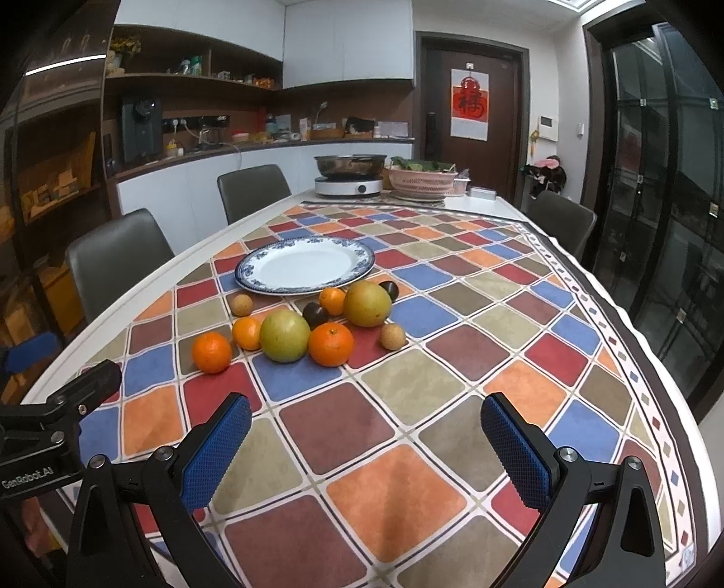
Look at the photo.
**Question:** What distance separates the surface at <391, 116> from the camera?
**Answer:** I'd say 72.6 in.

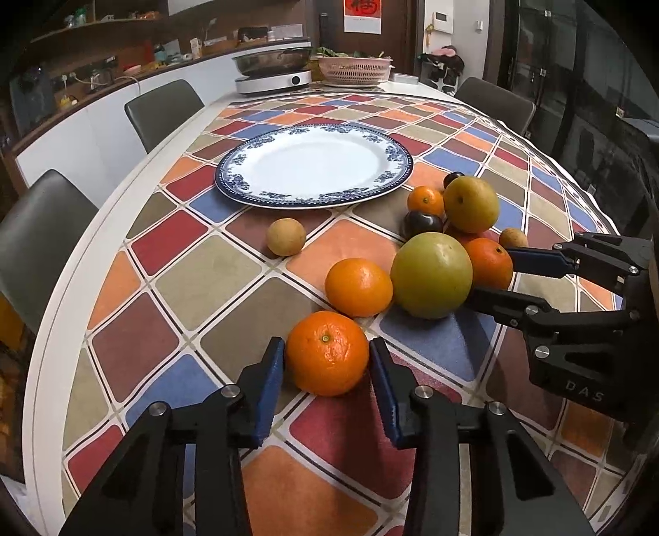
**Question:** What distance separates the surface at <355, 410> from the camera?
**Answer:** I'd say 4.5 in.

